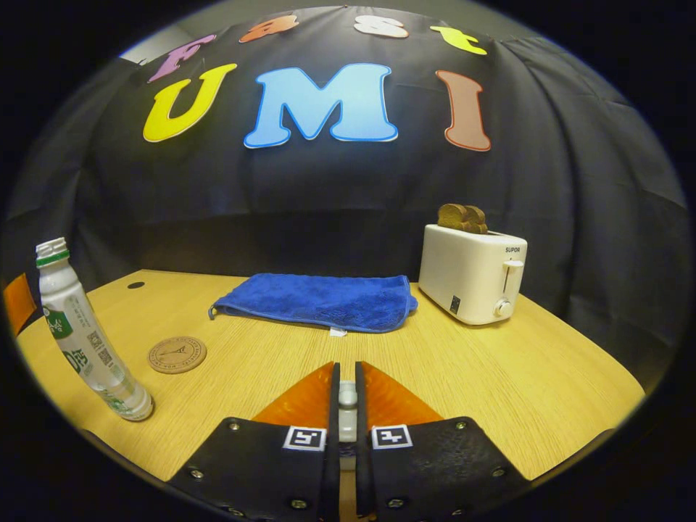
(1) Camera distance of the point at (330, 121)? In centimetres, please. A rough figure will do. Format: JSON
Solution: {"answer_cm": 49}
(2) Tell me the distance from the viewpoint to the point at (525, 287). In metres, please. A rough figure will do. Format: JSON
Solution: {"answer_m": 0.54}
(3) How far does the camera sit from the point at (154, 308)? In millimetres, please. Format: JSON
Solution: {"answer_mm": 358}
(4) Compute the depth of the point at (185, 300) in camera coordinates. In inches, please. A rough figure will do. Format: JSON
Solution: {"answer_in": 16}
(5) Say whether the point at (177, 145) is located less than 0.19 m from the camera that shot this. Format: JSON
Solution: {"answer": false}
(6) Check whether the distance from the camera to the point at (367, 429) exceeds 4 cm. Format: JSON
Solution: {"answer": true}
